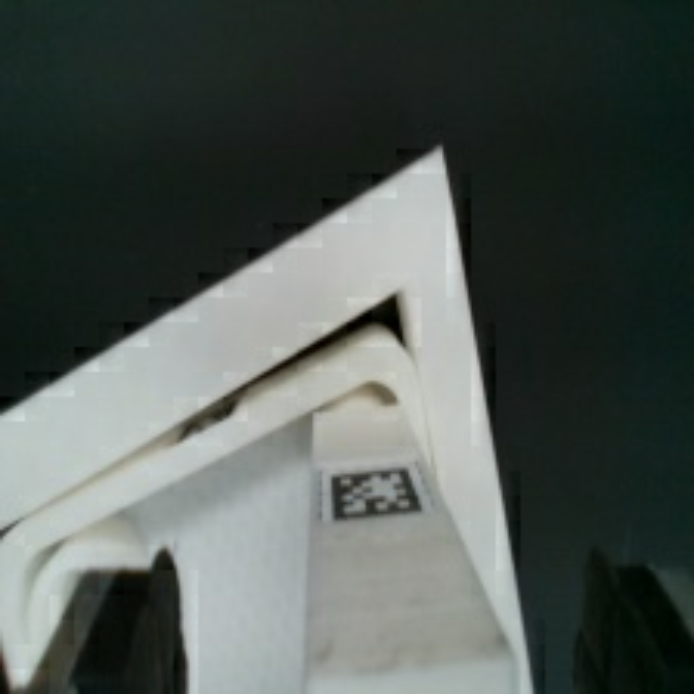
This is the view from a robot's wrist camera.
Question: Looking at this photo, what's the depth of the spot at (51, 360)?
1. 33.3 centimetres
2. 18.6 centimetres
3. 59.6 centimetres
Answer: 2

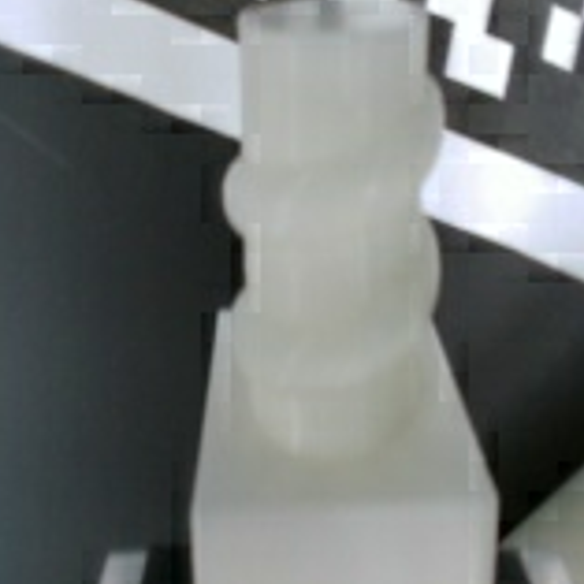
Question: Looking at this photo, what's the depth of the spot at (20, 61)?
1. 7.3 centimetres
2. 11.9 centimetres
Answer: 2

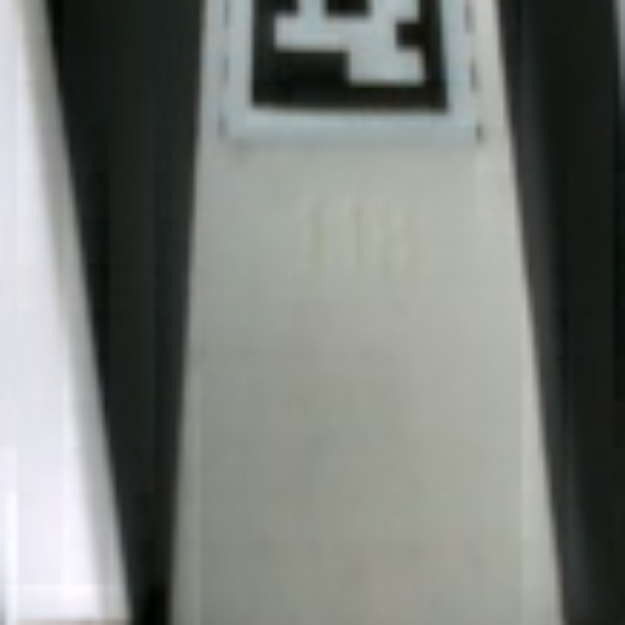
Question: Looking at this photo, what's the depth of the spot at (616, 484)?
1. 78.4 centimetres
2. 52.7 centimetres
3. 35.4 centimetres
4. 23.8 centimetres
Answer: 4

